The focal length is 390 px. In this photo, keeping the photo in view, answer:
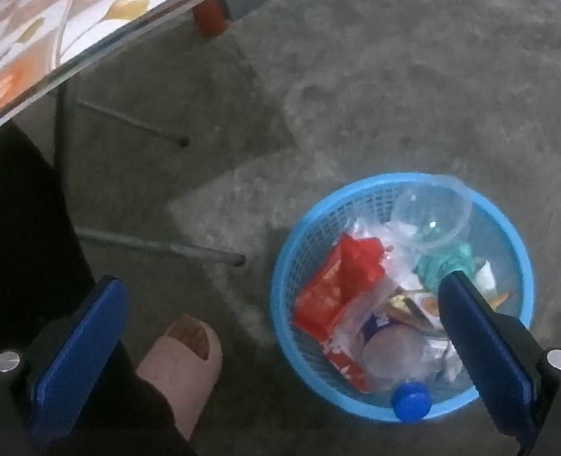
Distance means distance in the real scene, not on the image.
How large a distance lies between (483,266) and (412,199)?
0.354 feet

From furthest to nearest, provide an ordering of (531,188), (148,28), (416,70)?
(416,70) > (531,188) > (148,28)

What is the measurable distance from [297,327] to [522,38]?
2.874 ft

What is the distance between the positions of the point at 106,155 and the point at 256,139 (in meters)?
0.39

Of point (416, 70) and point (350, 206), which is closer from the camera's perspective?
point (350, 206)

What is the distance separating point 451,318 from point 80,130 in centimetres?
109.7

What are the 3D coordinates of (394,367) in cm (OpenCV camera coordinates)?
(10.3, 13.1, 33.3)

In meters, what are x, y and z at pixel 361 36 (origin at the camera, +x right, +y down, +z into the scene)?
(0.203, -0.471, 0.868)

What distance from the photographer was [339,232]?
434 millimetres

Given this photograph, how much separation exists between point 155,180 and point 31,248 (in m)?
0.58

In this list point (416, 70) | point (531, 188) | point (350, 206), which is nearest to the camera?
point (350, 206)

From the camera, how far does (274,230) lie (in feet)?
2.16

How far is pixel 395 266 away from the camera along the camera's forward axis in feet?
1.19

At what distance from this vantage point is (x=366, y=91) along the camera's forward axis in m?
0.77

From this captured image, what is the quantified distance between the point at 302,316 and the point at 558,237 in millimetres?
448

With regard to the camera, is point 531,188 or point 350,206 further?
point 531,188

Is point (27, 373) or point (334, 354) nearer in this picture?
point (27, 373)

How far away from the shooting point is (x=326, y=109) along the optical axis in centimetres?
76.8

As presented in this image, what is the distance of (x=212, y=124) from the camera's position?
0.83 m

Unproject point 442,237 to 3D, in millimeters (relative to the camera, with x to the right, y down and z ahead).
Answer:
(160, 13, 363)

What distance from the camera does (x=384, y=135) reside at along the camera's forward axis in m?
0.70

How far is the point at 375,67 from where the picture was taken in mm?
799

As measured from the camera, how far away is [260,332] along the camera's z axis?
59.1 centimetres
